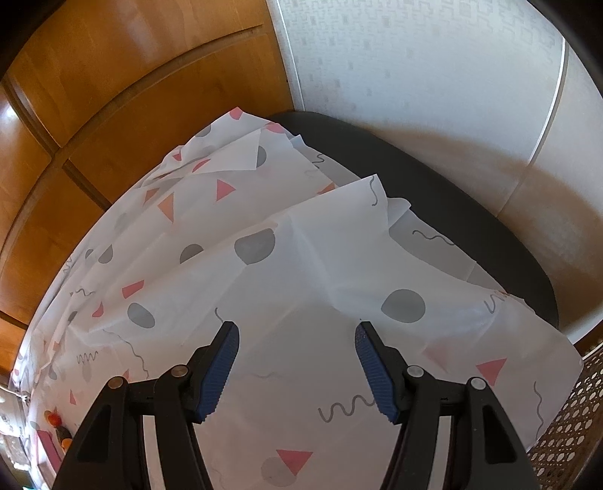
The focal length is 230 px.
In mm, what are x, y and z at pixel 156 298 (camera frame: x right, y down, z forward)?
(-120, 31, 171)

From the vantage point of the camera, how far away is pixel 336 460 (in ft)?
0.404

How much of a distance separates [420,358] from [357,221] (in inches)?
4.53

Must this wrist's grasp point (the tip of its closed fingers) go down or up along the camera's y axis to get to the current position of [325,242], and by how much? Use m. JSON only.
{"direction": "up", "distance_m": 0.050}

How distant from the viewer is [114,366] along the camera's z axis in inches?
7.37

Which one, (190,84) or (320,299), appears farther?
(190,84)

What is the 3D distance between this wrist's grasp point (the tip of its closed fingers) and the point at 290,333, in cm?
4.9

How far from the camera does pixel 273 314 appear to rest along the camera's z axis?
0.180 m

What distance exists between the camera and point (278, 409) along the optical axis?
15.0cm

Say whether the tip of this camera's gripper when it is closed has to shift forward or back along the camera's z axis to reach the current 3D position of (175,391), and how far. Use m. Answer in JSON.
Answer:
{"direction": "back", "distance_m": 0.067}

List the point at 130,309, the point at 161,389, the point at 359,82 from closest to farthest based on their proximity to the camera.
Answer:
the point at 161,389 < the point at 130,309 < the point at 359,82

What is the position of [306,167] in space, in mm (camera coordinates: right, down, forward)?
(12, -111, 254)

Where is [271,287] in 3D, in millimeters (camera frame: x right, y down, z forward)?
(-18, 19, 171)

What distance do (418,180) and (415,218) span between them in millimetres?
61

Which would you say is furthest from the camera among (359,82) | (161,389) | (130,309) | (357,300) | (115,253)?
(359,82)

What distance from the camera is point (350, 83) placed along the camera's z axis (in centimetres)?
25.6

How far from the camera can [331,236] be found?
15.5cm

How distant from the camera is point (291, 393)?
6.07 inches

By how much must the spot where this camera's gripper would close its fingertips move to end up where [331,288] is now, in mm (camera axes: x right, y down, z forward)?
(24, -18, 30)

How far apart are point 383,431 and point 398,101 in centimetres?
34.8

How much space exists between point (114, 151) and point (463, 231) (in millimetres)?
462

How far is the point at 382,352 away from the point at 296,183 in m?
0.206

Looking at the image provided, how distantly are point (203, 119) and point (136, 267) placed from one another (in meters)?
0.251

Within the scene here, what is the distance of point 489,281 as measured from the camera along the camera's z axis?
0.519ft

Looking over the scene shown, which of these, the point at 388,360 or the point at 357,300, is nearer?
the point at 388,360

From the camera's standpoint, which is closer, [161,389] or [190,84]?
[161,389]

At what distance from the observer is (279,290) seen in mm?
173
